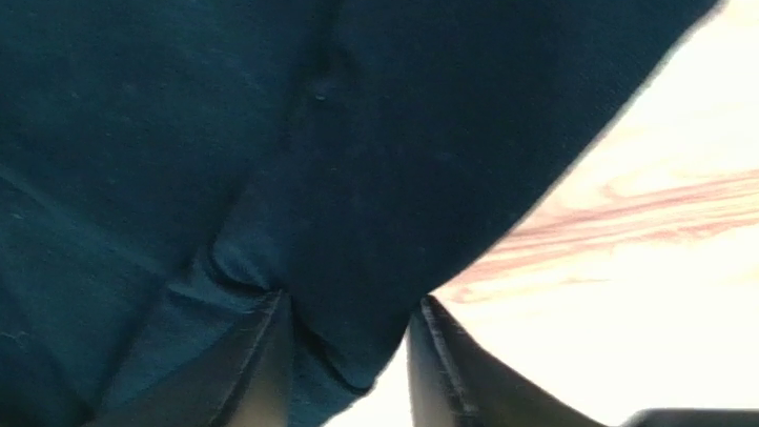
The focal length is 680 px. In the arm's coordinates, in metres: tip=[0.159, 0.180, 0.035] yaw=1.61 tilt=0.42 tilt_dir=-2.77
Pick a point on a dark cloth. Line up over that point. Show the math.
Dark cloth: pixel (102, 96)
Where the gripper would land: (346, 310)
Gap right in the image ~ -0.058 m
Gap up in the image ~ 0.042 m
Image right, in the arm's axes = (cos(yaw), sin(yaw)) = (cos(1.61), sin(1.61)) = (-0.039, 0.999)
Image up, in the arm's axes = (-sin(yaw), cos(yaw)) = (-0.999, -0.039)
Move = gap right * image right + gap up * image up = -0.058 * (-0.039, 0.999) + 0.042 * (-0.999, -0.039) = (-0.040, -0.060) m
Goal = tip + move = (0.159, 0.180) + (-0.040, -0.060) = (0.119, 0.120) m
Distance to move = sqrt((-0.040)**2 + (-0.060)**2) = 0.072 m
Already lined up (within 0.02 m)? 0.072 >= 0.02, so no
